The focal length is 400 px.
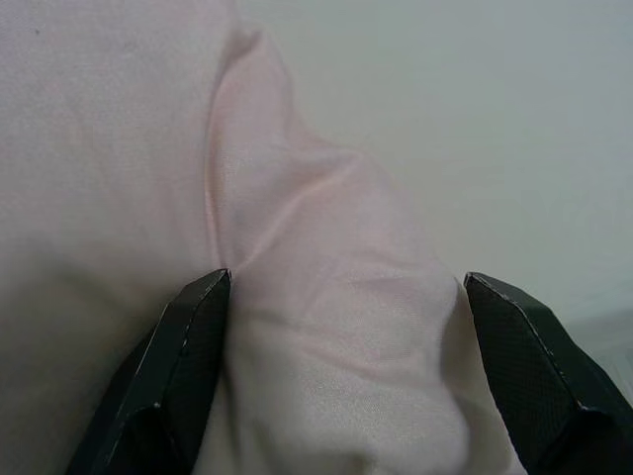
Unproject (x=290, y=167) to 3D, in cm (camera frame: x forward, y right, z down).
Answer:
(11.3, -0.7, -1.9)

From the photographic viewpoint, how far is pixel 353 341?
95 millimetres

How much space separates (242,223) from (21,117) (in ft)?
0.174

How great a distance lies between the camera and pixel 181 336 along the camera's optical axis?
74 millimetres

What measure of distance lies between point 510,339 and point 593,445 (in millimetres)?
23

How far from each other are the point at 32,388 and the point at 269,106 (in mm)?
88

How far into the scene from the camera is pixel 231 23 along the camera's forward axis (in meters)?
0.115

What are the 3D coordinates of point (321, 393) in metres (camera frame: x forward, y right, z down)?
(0.086, 0.001, 0.034)

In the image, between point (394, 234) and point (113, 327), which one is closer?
point (113, 327)

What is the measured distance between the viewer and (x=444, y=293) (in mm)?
108

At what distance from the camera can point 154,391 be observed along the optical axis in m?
0.065

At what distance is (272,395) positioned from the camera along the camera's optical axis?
0.088 meters

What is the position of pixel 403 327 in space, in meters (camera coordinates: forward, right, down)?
(0.102, 0.022, 0.023)

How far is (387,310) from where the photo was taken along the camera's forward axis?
102mm

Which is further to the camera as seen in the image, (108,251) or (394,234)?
(394,234)

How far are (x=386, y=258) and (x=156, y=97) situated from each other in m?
0.072

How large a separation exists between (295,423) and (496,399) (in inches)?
1.79

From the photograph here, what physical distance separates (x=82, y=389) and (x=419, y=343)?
76mm

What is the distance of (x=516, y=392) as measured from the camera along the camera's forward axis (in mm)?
83

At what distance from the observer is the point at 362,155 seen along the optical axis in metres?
0.129

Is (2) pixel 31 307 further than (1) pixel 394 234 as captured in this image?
No
